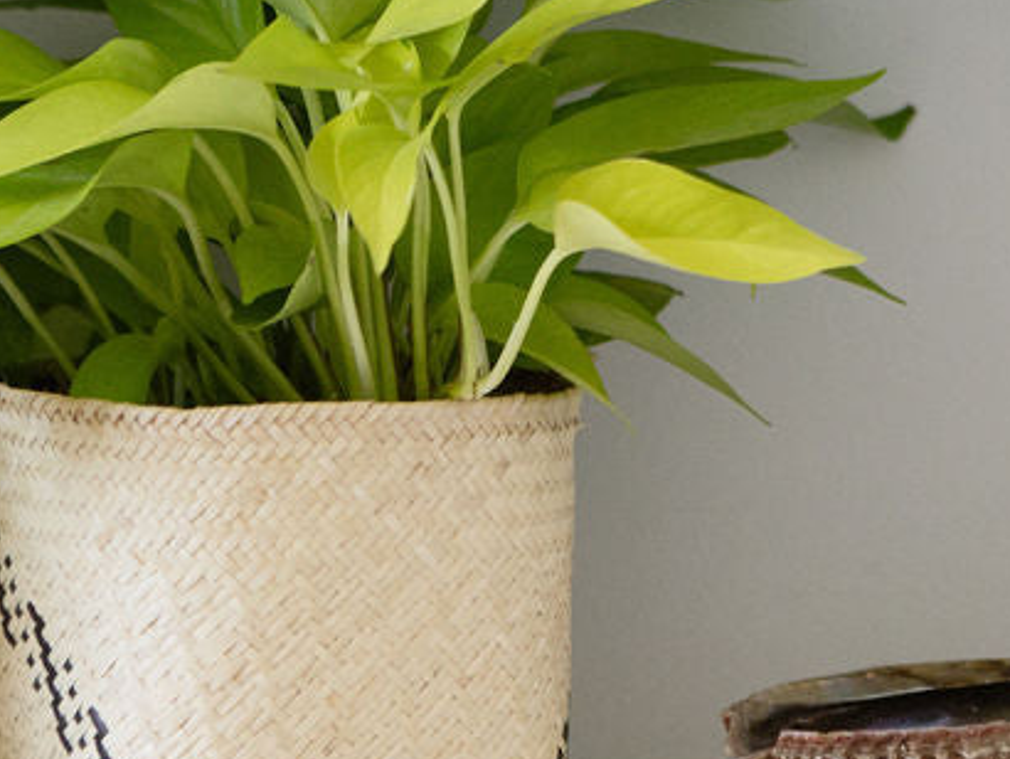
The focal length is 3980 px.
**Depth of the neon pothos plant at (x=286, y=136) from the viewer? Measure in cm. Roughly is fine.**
91 cm

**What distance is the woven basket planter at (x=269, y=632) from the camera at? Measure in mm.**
912 mm

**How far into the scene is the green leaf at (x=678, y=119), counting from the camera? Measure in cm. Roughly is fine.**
93 cm

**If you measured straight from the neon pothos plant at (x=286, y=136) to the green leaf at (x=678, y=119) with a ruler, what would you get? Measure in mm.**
93 mm

